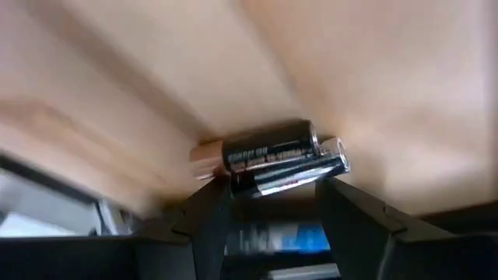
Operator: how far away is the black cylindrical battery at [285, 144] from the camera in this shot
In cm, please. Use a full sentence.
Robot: The depth of the black cylindrical battery at [285, 144] is 9.0 cm.
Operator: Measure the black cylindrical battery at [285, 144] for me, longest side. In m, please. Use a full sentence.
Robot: Physically, the black cylindrical battery at [285, 144] is about 0.035 m in length.
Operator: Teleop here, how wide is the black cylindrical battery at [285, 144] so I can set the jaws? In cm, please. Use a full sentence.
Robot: The black cylindrical battery at [285, 144] is approximately 1.3 cm in width.
